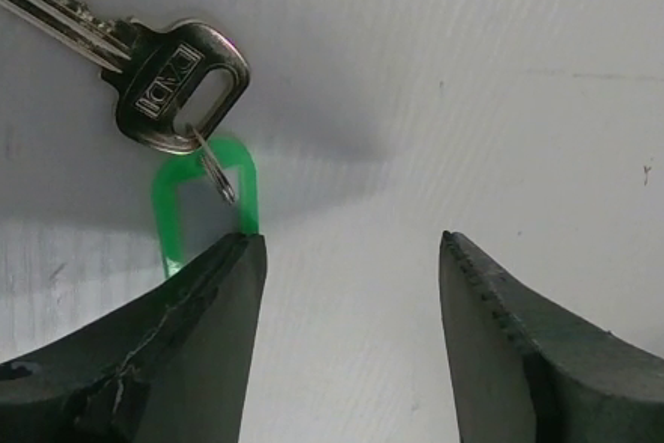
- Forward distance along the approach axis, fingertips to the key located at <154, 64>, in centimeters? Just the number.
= 0.8
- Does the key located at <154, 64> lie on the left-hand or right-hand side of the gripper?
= left
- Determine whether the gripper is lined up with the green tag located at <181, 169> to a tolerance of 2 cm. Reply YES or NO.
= NO
